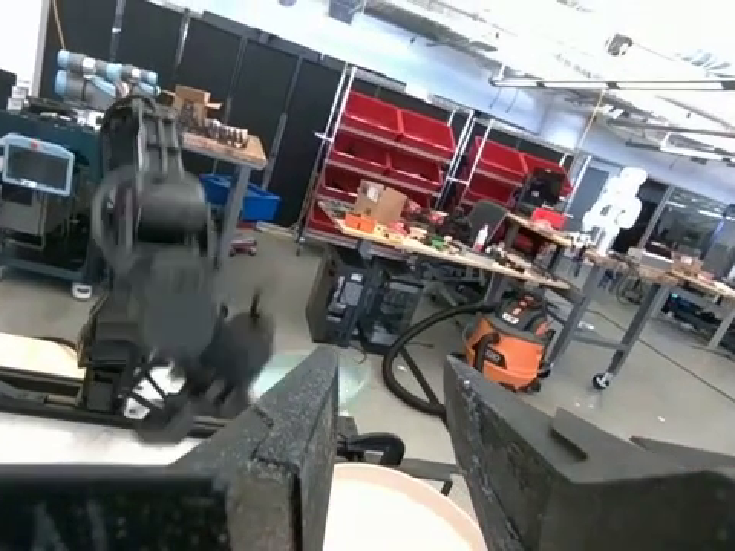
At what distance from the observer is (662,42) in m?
4.046

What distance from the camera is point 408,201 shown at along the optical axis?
3.408 m

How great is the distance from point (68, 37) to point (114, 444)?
439.0cm

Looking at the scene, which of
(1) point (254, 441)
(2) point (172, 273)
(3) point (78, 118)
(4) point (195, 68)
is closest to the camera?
(1) point (254, 441)

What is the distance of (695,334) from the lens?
5.970 m

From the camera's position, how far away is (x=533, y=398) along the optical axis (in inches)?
122.92

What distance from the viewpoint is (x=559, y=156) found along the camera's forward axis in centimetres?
497.2

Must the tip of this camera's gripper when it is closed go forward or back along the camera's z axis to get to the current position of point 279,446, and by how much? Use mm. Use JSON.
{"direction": "back", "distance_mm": 47}

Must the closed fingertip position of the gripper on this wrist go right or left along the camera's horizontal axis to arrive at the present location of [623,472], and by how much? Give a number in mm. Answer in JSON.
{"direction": "right", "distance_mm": 26}

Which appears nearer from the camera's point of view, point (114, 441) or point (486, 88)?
point (114, 441)

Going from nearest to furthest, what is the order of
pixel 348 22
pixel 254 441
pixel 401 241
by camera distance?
pixel 254 441
pixel 401 241
pixel 348 22

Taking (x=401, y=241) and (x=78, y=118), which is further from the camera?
(x=401, y=241)

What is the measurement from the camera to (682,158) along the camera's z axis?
17.712 ft

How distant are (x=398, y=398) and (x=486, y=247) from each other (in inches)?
56.04

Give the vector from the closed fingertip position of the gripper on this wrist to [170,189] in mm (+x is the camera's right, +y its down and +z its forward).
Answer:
(-179, -96, 322)

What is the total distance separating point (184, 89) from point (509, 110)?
3468mm

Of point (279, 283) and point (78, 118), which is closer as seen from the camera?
point (78, 118)

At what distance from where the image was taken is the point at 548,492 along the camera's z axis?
0.062m

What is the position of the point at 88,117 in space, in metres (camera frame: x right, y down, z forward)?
(-1.349, -0.765, 2.300)

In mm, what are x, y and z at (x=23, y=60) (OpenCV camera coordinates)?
(-3188, -1996, 4370)

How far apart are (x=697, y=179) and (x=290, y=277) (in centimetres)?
452.0

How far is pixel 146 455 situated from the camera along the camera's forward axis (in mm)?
605

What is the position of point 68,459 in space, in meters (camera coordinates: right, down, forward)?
(-0.353, 0.217, 0.557)

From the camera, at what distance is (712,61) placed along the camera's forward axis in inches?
155.52

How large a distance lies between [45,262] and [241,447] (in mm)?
2990

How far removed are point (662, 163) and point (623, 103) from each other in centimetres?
82.6

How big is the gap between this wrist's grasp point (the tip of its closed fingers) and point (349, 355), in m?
2.887
